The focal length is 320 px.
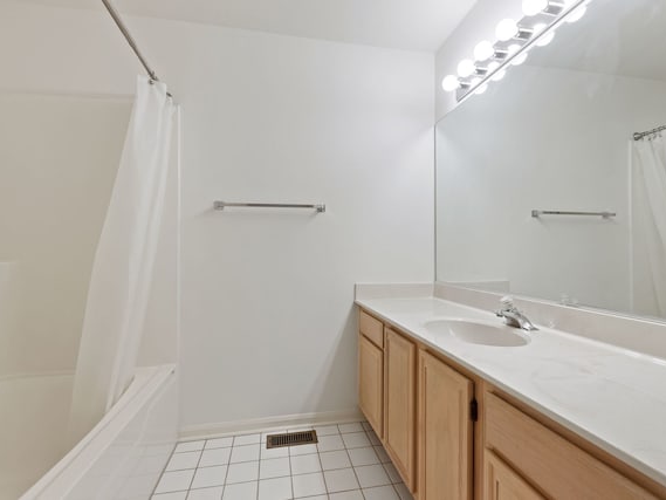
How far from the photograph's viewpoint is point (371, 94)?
1982 mm

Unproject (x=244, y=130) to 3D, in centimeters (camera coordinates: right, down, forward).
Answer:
(-51, -69, 183)

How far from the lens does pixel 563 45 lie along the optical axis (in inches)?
47.5

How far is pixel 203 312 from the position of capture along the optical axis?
1.80 meters

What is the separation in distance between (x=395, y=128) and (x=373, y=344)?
4.35 feet

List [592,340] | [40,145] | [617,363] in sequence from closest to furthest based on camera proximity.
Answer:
[617,363] < [592,340] < [40,145]

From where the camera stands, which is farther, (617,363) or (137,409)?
(137,409)

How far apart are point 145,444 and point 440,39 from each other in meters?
2.59

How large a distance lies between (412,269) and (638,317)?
3.81 ft

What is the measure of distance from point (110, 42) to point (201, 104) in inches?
21.0

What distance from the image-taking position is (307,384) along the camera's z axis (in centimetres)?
191

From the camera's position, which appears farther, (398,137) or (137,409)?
(398,137)

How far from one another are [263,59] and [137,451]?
2019mm

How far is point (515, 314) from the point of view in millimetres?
1254

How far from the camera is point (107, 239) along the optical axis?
1315mm

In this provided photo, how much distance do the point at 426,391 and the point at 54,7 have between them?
2.54m

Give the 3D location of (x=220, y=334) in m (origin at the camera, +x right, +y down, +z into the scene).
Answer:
(-0.64, 0.48, 1.82)

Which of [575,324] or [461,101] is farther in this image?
[461,101]

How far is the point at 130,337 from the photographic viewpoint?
4.51ft

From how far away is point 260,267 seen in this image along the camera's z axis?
1860 millimetres

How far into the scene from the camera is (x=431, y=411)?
109cm

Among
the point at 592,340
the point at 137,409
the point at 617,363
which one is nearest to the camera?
the point at 617,363

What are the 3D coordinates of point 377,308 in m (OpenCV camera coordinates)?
(0.23, 0.31, 1.66)
